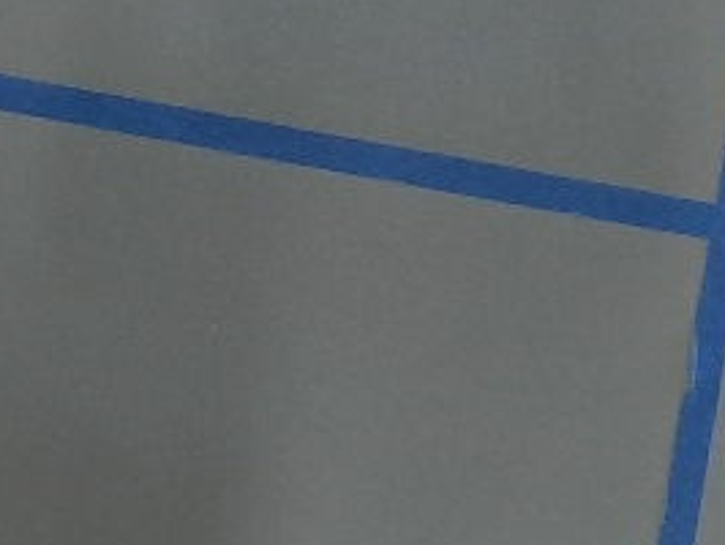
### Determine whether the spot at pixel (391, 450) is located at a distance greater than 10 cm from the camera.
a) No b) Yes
b

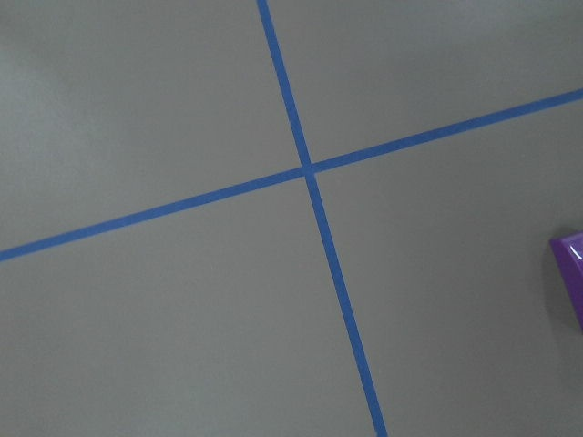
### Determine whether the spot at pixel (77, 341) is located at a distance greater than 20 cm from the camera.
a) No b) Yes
b

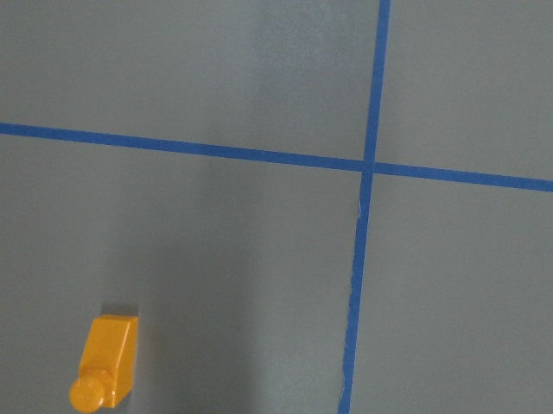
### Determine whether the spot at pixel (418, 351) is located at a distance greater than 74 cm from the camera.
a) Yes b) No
b

